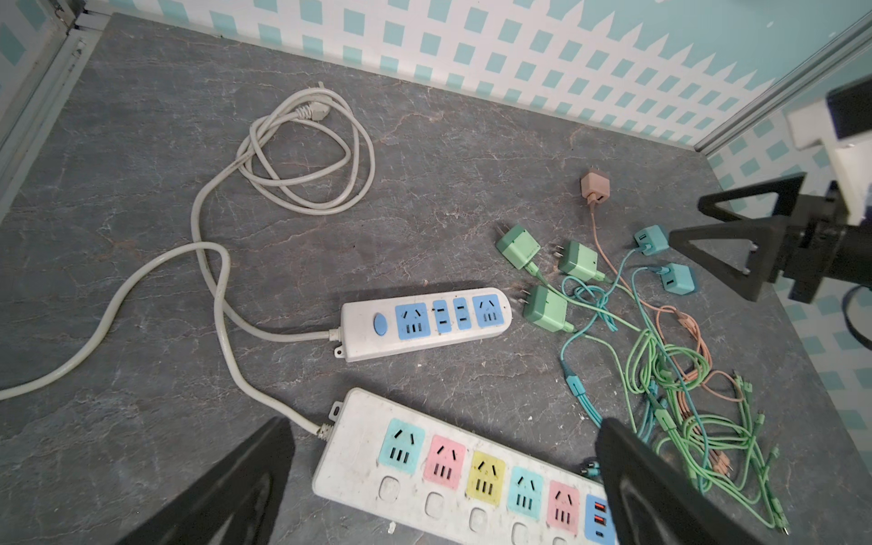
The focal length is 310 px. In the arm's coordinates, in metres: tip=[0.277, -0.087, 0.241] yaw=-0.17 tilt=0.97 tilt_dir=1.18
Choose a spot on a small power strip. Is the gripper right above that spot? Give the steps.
Small power strip: pixel (401, 324)
Going straight down, the gripper lands at: (368, 432)
Gap right in the picture ≈ 0.025 m
Gap up in the picture ≈ 0.093 m
Picture right, in the arm's axes = (cos(yaw), sin(yaw)) = (cos(-0.17), sin(-0.17)) = (0.986, -0.169)
Picture up, in the arm's axes = (-sin(yaw), cos(yaw)) = (0.169, 0.986)
Move = gap right × picture right + gap up × picture up = 0.025 × (0.986, -0.169) + 0.093 × (0.169, 0.986) = (0.040, 0.087) m
New position = tip + move = (0.277, -0.087) + (0.040, 0.087) = (0.317, 0.000) m
Distance to move = √(0.040² + 0.087²) = 0.096 m
Lined up (within 0.02 m)? 0.096 ≥ 0.02, so no
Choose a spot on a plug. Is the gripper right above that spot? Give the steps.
Plug: pixel (577, 264)
Going straight down, the gripper lands at: (368, 432)
Gap right in the picture ≈ 0.268 m
Gap up in the picture ≈ 0.192 m
Picture right, in the arm's axes = (cos(yaw), sin(yaw)) = (cos(-0.17), sin(-0.17)) = (0.986, -0.169)
Picture up, in the arm's axes = (-sin(yaw), cos(yaw)) = (0.169, 0.986)
Move = gap right × picture right + gap up × picture up = 0.268 × (0.986, -0.169) + 0.192 × (0.169, 0.986) = (0.297, 0.144) m
New position = tip + move = (0.277, -0.087) + (0.297, 0.144) = (0.574, 0.057) m
Distance to move = √(0.297² + 0.144²) = 0.330 m
Lined up (within 0.02 m)? 0.330 ≥ 0.02, so no
